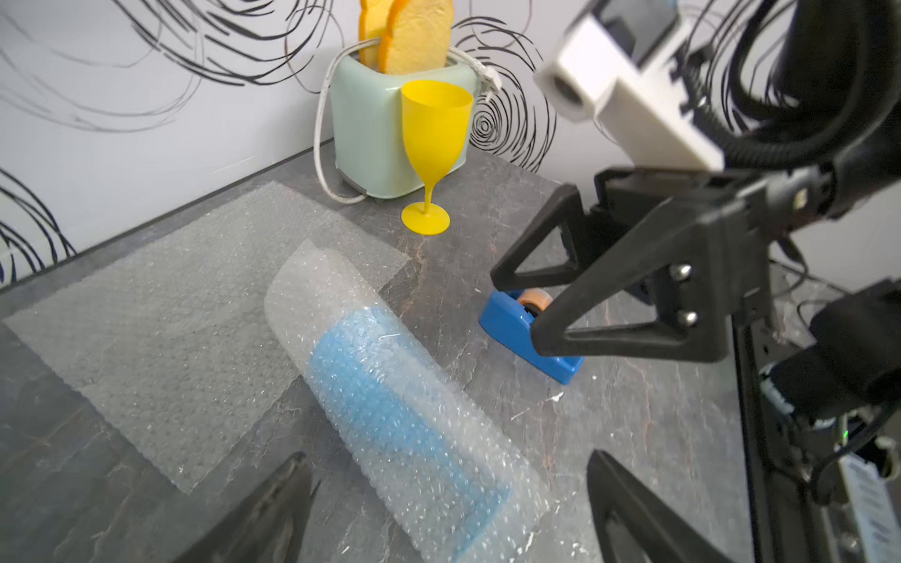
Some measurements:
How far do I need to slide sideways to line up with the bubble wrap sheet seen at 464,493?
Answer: Right by 1.1 centimeters.
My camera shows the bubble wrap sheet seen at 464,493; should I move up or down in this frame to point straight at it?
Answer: Down.
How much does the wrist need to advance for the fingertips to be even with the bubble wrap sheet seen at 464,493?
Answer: 5.9 centimeters.
